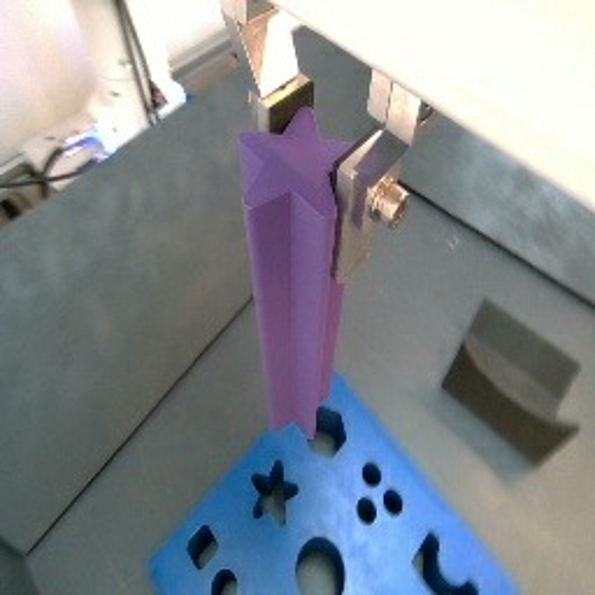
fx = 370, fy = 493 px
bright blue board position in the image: (352,540)
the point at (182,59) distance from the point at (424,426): 87.5 centimetres
